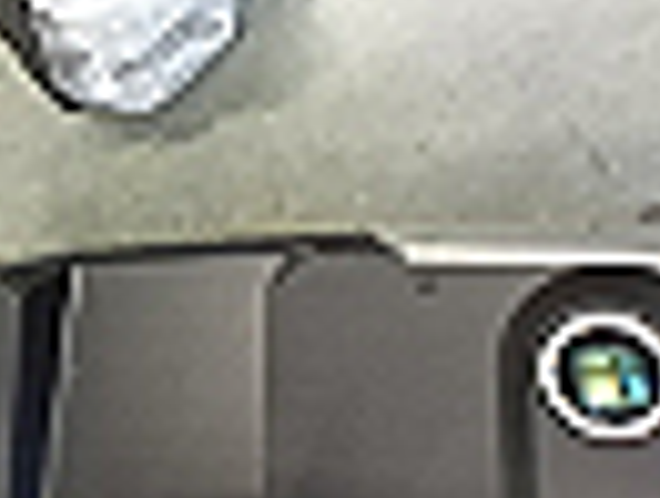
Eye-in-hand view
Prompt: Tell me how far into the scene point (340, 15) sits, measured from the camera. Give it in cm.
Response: About 78.3cm

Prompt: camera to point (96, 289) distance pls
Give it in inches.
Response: About 24.5in

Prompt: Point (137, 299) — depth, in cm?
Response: About 60.7cm

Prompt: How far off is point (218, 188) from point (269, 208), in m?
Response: About 0.054m

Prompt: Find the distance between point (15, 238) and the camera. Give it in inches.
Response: About 36.8in

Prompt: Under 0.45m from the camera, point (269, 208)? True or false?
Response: False

